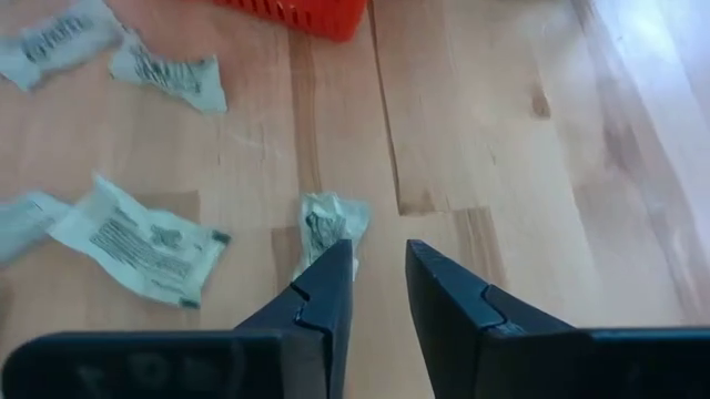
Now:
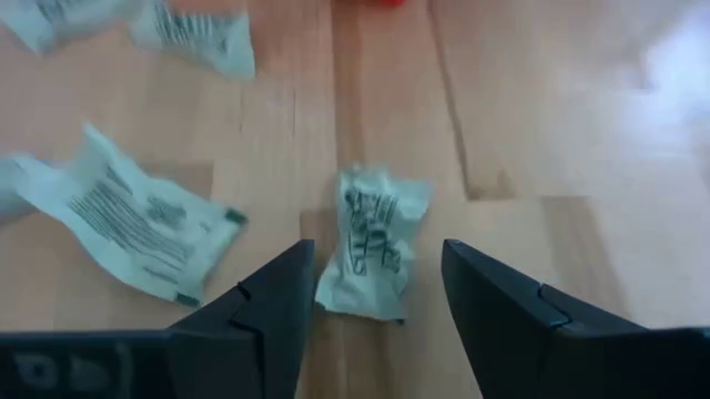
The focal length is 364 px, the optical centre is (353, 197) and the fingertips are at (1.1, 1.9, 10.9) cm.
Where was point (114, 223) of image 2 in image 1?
[126, 250]
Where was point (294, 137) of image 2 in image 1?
[263, 168]
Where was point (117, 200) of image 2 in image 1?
[126, 232]
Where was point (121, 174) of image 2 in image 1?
[127, 212]
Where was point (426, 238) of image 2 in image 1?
[368, 247]
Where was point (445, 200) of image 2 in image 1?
[382, 216]
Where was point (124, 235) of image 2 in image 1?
[135, 258]
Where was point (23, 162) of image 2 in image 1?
[42, 203]
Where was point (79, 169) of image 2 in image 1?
[92, 210]
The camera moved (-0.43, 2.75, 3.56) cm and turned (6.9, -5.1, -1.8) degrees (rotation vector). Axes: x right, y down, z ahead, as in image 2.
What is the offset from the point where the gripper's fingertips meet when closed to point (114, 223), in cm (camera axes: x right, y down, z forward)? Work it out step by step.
Match in image 1: (126, 250)
Lens distortion: small
Without the rotation = (126, 250) rotated by (-6.9, 5.1, 1.8) degrees = (162, 285)
Disparity in y = 285 − 223 = 62 px
Pixels from centre = 285 − 197 = 88 px
Depth = (focal length × move down − pixels from centre × move ahead) ÷ disparity = (364 × 2.75 − 88 × 3.56) ÷ 62 = (1001 − 313.28) ÷ 62 = 687.72 ÷ 62 = 11.1 cm
Right of the camera = (x − centre x) × depth ÷ focal length = (114 − 353) × 11.1 ÷ 364 = -7.3 cm
Down from the camera = (y − centre y) × depth ÷ focal length = (223 − 197) × 11.1 ÷ 364 = 0.8 cm
From the fingertips = (right, down, depth) − fingertips = (-7.3, 0.8, 11.1) − (1.1, 1.9, 10.9) = (-8.4, -1.1, 0.2) cm
If I closed now, would that point be between the fingertips? no
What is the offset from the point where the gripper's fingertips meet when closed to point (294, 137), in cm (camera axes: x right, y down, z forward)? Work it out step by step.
Match in image 1: (263, 168)
Lens distortion: small
Without the rotation = (263, 168) rotated by (-6.9, 5.1, 1.8) degrees = (297, 210)
Disparity in y = 210 − 137 = 73 px
Pixels from centre = 210 − 197 = 13 px
Depth = (focal length × move down − pixels from centre × move ahead) ÷ disparity = (364 × 2.75 − 13 × 3.56) ÷ 73 = (1001 − 46.28) ÷ 73 = 954.72 ÷ 73 = 13.1 cm
Right of the camera = (x − centre x) × depth ÷ focal length = (294 − 353) × 13.1 ÷ 364 = -2.1 cm
Down from the camera = (y − centre y) × depth ÷ focal length = (137 − 197) × 13.1 ÷ 364 = -2.2 cm
From the fingertips = (right, down, depth) − fingertips = (-2.1, -2.2, 13.1) − (1.1, 1.9, 10.9) = (-3.2, -4.1, 2.2) cm
If I closed now, would that point be between the fingertips? no
